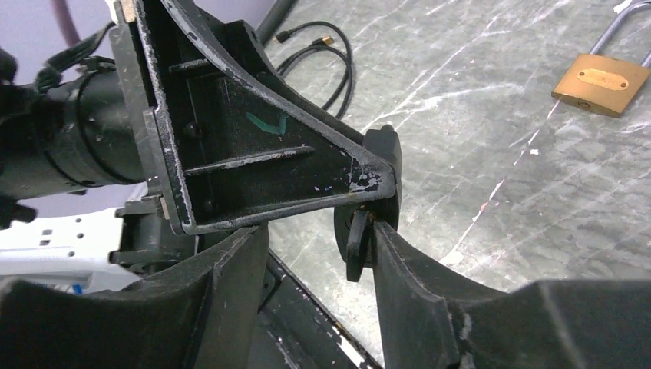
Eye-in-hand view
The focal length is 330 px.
Nudging the shackle located at column 618, row 21 sideways with fingers on its right side in the camera's view: toward the gripper or away from the gripper? -> toward the gripper
To drag a selection box from the center of the brass padlock located at column 599, row 84 to the center of the shackle located at column 618, row 21 in top-origin pixel coordinates, would the y displacement be positive or negative? -> negative
If you crop this photo from the top edge downward, is the brass padlock located at column 599, row 84 the last of the two to be cut away, compared with the shackle located at column 618, row 21? -> yes
